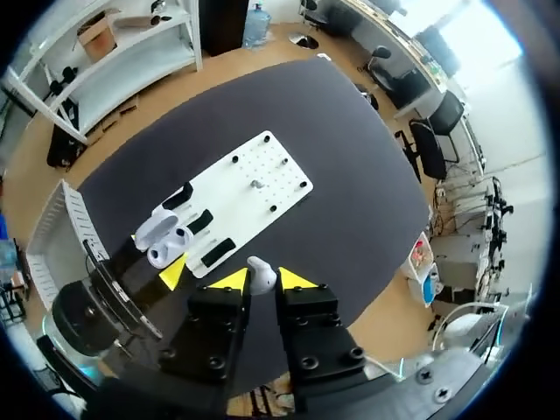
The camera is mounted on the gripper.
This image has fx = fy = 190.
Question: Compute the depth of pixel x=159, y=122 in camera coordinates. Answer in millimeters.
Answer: Close to 335 millimeters.

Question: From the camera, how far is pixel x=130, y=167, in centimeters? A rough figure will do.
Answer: The camera is 31 centimeters from pixel x=130, y=167.

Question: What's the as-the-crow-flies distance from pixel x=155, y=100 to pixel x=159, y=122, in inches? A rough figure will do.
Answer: About 44 inches, straight-line.

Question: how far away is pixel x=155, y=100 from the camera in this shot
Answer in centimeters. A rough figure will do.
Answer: I'd estimate 104 centimeters.

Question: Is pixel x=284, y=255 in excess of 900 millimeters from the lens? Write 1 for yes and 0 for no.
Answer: 0

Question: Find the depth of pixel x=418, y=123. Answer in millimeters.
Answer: Roughly 978 millimeters from the viewpoint.

